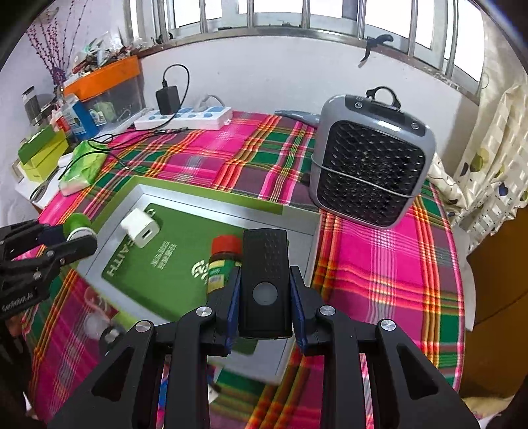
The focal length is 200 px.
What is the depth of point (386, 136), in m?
0.13
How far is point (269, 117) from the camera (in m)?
0.40
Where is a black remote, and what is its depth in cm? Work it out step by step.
Location: (264, 280)
Endpoints: (240, 283), (289, 283)
Apparent size = 289 - 240 = 49 px
Real size ≈ 2.6 cm
Distance = focal length * real size / apparent size = 200 * 2.6 / 49 = 10.6 cm
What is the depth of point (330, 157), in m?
0.17
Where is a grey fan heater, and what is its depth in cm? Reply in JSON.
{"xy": [371, 162], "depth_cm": 15.4}
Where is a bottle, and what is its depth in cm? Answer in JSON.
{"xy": [224, 260], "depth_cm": 15.6}
